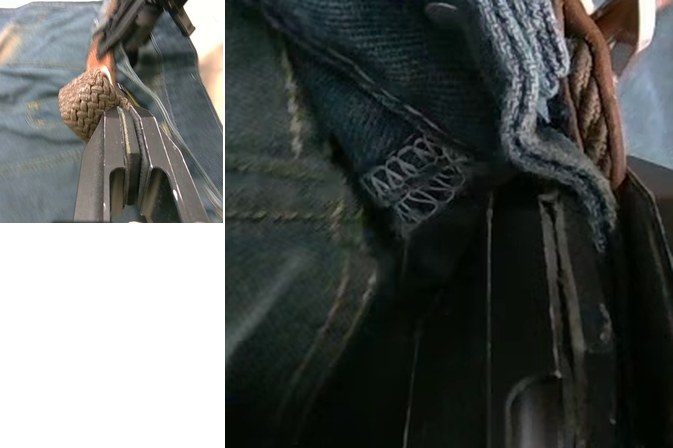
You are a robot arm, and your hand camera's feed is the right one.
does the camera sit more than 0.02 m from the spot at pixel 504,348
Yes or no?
yes
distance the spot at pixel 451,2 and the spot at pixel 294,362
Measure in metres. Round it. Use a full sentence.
The vector from the spot at pixel 451,2 to the spot at pixel 294,362 has a length of 0.05 m.
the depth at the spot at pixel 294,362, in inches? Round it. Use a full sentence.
The spot at pixel 294,362 has a depth from the camera of 4 in.
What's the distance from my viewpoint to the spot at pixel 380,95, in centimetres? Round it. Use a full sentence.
The camera is separated from the spot at pixel 380,95 by 9 cm.
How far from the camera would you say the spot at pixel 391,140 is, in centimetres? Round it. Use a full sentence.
The distance between the lens and the spot at pixel 391,140 is 9 cm.
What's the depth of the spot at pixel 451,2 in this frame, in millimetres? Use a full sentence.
The distance from the camera to the spot at pixel 451,2 is 72 mm.
